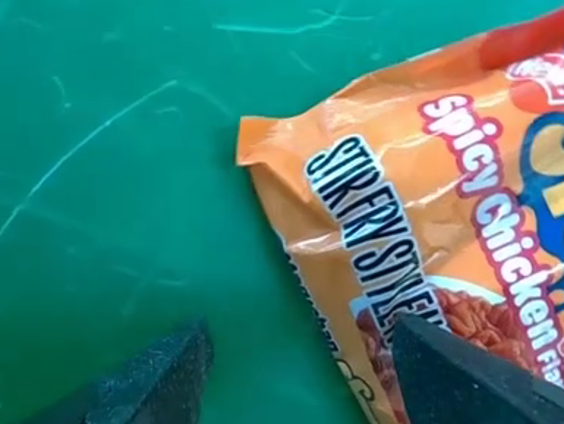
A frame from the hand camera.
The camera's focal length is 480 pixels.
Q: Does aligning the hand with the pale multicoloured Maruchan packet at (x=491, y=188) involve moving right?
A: yes
